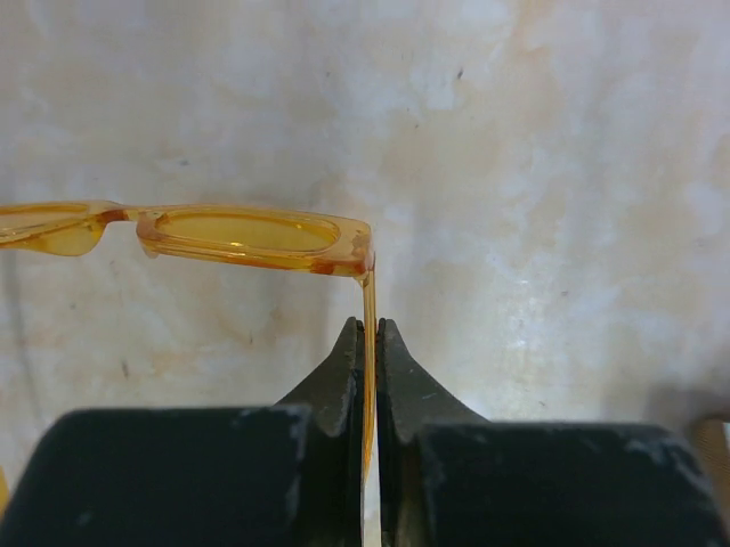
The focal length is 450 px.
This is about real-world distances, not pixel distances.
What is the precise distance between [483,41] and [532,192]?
0.064m

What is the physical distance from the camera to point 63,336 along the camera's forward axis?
0.188 meters

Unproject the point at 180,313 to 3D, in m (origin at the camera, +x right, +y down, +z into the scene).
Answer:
(-0.081, 0.017, 0.189)

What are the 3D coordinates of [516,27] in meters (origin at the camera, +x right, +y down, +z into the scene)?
(0.058, -0.099, 0.177)

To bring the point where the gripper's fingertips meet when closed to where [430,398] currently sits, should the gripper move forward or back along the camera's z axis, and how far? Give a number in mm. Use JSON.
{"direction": "back", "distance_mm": 66}

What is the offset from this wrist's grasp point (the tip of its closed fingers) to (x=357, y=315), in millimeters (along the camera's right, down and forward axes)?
(-7, -2, 43)

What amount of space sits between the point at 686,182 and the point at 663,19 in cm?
6.7

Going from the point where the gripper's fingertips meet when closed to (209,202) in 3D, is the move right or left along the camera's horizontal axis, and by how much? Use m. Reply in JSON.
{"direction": "left", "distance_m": 0.067}

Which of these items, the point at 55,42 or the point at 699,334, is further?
the point at 699,334

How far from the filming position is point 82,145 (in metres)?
0.177

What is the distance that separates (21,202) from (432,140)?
17.0 centimetres

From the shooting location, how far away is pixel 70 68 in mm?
173

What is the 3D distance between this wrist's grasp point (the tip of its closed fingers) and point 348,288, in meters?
0.044

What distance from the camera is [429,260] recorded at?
0.622ft

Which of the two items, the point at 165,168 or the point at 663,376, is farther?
the point at 663,376

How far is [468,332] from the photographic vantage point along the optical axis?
195 mm

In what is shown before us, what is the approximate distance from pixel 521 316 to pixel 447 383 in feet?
0.145

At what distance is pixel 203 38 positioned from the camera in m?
0.173

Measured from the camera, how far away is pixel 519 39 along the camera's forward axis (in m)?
0.178

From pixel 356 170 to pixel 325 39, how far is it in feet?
0.172

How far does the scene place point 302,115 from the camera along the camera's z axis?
0.179 m

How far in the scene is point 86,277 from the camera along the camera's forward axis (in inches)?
7.28

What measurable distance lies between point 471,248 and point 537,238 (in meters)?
0.029

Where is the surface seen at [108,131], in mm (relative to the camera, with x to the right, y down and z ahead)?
(-105, -57, 177)
